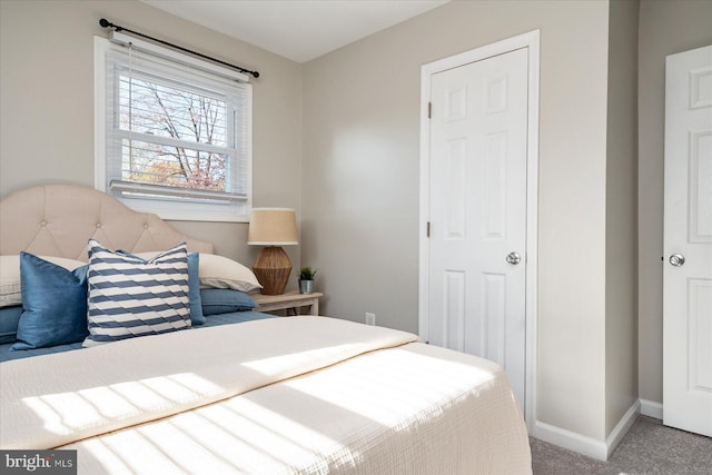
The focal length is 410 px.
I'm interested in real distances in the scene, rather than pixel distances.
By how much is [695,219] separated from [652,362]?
0.88 m

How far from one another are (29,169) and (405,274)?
230cm

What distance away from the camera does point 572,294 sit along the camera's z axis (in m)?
2.10

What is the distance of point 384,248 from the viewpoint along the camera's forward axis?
299 cm

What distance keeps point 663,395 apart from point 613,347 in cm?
59

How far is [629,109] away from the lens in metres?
2.32

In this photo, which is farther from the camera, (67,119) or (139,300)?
(67,119)

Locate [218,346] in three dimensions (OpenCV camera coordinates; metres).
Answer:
(-0.48, 0.38, 1.43)

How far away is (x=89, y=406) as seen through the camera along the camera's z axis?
919 millimetres

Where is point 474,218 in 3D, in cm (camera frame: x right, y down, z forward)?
(71, -11, 248)

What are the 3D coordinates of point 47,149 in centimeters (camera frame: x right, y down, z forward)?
(-172, -49, 229)

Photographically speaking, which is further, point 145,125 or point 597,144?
point 145,125

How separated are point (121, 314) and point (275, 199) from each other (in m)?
1.88

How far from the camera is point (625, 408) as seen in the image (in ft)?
7.53

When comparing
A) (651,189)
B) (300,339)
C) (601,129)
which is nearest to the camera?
(300,339)

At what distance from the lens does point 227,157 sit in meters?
3.14

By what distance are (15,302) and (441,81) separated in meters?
2.52

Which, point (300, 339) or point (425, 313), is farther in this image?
point (425, 313)

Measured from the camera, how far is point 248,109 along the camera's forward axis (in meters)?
3.20

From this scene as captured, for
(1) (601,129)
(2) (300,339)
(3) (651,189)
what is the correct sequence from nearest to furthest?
1. (2) (300,339)
2. (1) (601,129)
3. (3) (651,189)

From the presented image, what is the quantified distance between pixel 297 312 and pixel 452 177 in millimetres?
1583

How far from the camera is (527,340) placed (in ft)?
7.38

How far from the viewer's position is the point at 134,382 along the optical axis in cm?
108
